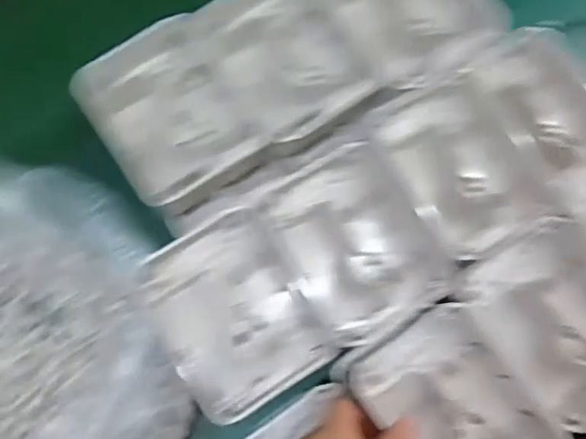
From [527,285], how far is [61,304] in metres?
0.367

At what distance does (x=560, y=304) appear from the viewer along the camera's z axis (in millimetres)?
470

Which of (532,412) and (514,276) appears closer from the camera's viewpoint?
(532,412)

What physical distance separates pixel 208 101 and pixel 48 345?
23.0 cm

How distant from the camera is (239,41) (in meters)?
0.474

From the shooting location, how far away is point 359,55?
0.476 meters

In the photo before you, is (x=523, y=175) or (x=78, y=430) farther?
(x=523, y=175)

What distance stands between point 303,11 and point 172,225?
0.195 m

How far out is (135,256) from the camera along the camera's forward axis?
1.448 ft

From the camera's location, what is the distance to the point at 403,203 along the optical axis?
45.0 centimetres

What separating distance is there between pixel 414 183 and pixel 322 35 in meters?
0.136

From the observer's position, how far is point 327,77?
1.561 feet

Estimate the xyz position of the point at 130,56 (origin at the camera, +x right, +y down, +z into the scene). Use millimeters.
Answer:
(-124, -124, 458)

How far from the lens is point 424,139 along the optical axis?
1.506ft

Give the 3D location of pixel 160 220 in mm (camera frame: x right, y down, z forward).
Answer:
(-102, 1, 464)

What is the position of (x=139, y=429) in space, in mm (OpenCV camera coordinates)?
(-110, 150, 429)

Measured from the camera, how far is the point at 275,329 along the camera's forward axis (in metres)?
0.454

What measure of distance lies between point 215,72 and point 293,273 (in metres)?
0.167

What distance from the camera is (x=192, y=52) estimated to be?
468mm

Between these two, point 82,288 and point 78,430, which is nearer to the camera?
point 78,430

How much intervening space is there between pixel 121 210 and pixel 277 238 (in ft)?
0.396
